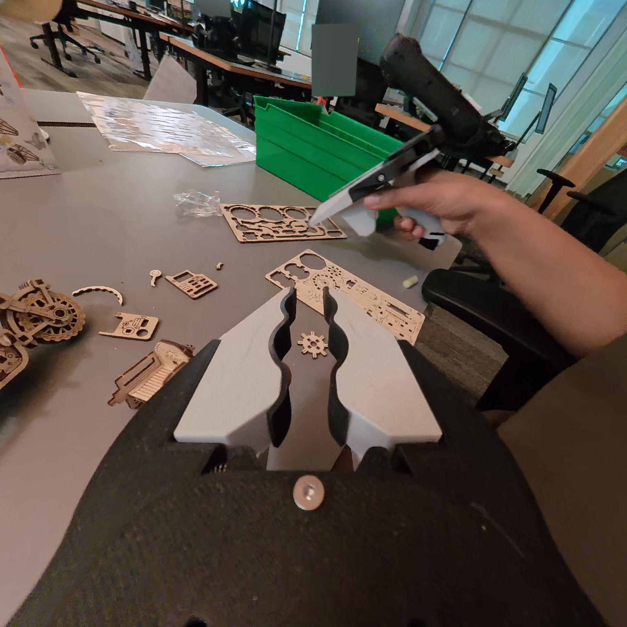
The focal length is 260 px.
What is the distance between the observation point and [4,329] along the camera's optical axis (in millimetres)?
140

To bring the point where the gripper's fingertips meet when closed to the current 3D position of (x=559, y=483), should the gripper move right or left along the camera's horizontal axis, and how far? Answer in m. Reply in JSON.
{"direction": "right", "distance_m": 0.141}

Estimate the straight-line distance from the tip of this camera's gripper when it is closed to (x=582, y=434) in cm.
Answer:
19.0

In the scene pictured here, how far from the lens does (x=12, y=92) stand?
0.268 metres

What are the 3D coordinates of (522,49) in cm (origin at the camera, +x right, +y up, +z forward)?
(347.9, 440.4, 438.2)

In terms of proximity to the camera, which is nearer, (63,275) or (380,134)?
(63,275)

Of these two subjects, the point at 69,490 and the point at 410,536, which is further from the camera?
the point at 69,490

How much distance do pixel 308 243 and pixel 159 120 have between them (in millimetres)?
460

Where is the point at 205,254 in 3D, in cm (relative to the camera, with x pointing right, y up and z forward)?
(-11.5, 6.2, 28.0)

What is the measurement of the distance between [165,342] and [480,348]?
1.721m

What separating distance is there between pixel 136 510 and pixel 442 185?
0.326 metres

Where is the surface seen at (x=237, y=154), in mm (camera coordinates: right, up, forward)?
(-148, 311, 514)

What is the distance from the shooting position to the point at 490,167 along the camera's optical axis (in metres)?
2.142

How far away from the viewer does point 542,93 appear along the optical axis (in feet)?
14.240

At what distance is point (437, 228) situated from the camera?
30.8cm

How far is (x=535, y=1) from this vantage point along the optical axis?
4.087 metres

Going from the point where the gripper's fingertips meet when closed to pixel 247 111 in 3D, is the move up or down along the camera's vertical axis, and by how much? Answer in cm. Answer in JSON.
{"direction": "up", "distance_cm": 245.8}

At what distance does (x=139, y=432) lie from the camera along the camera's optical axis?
64 millimetres

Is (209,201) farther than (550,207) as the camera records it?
No

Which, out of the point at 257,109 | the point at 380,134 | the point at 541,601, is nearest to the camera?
the point at 541,601

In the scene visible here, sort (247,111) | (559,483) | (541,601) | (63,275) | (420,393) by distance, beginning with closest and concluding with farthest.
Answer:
(541,601)
(420,393)
(559,483)
(63,275)
(247,111)

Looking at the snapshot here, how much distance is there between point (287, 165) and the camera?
1.525ft

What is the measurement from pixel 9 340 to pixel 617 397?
0.357 m

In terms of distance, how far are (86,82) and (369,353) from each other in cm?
452.5

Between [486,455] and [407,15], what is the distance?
23.218ft

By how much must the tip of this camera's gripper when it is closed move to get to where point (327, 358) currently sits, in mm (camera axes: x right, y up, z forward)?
(12, -53, 76)

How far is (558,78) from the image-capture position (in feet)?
13.637
